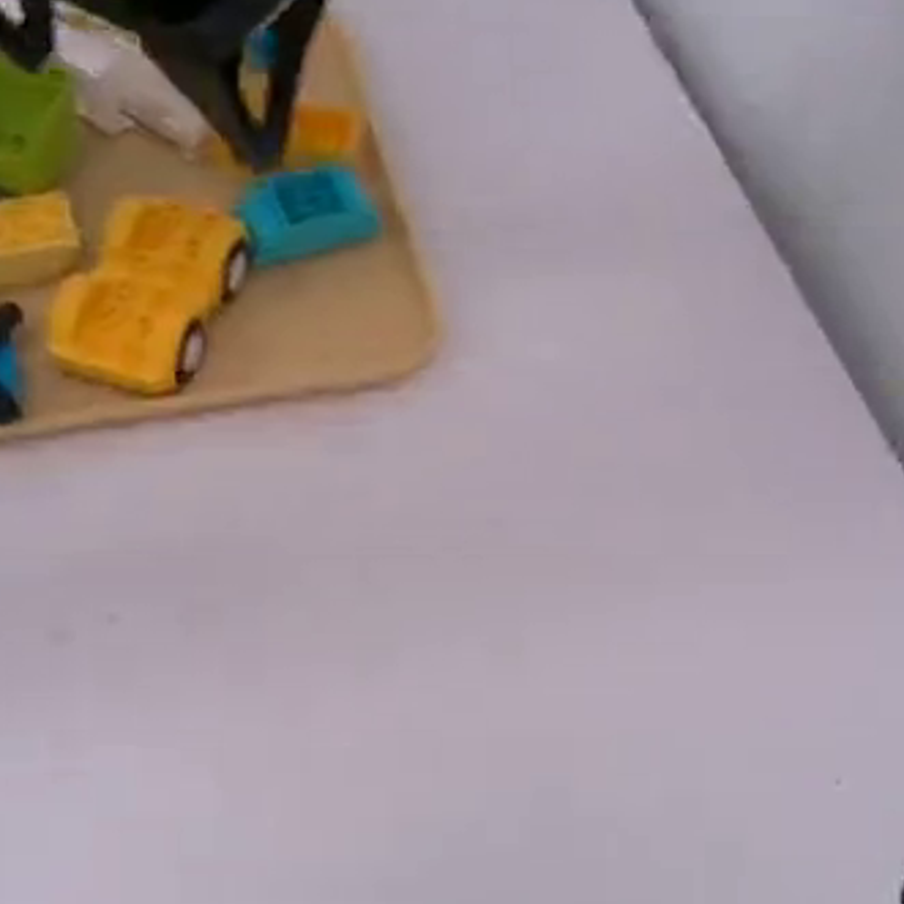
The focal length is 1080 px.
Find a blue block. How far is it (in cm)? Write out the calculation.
Position in the image: (299, 214)
Endpoints: (246, 229), (364, 194)
Apparent size = √((364 − 246)² + (229 − 194)²) = 123 px
Real size ≈ 5.6 cm
Depth = focal length × real size / apparent size = 1080 × 5.6 / 123 = 49.2 cm
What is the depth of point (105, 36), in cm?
54.3
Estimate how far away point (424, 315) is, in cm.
47.9
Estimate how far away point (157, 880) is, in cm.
34.6
